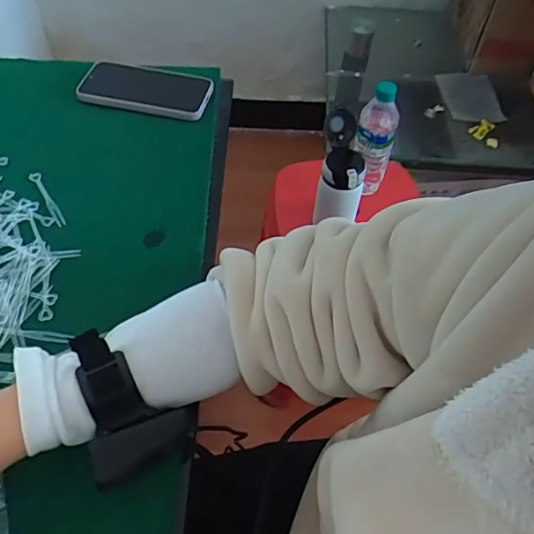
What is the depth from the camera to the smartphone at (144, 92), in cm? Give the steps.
Edge pixels: (82, 78), (209, 100)
Physical size across the line of sight ≈ 16.2 cm
Size in the image = sqrt((209 - 82)^2 + (100 - 78)^2) = 129 px
Focal length ≈ 510 px
Depth = focal length * physical size / size in the image = 510 * 16.2 / 129 = 64.0 cm
